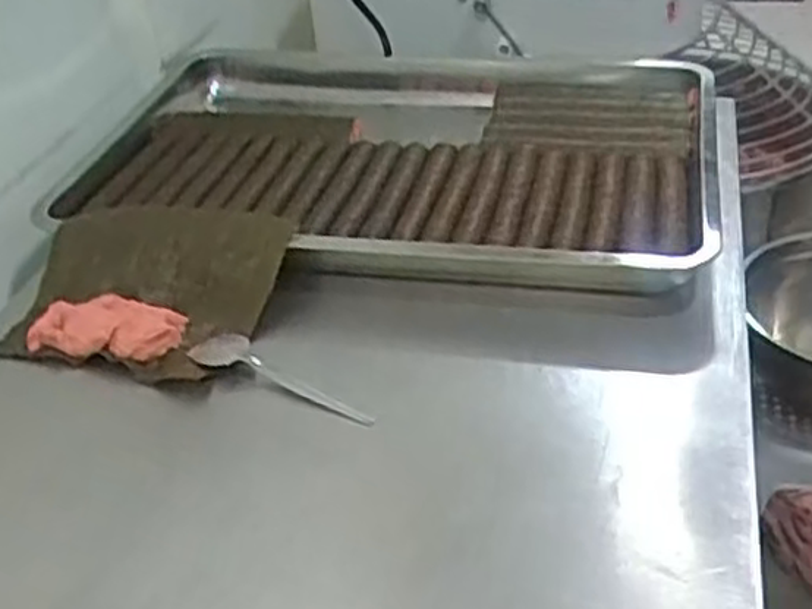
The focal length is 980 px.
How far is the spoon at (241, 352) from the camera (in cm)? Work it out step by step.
Edge pixels: (187, 351), (373, 418)
Physical span across the view ≈ 14.7 cm
Span in the image = √((373 - 187)² + (418 - 351)²) = 198 px
Distance from the camera = focal length · physical span / span in the image = 980 · 14.7 / 198 = 72.8 cm
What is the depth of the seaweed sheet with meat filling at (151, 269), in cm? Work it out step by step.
Edge pixels: (0, 352), (293, 229)
Physical span across the view ≈ 26.2 cm
Span in the image = √((293 - 0)² + (352 - 229)²) = 318 px
Distance from the camera = focal length · physical span / span in the image = 980 · 26.2 / 318 = 80.7 cm
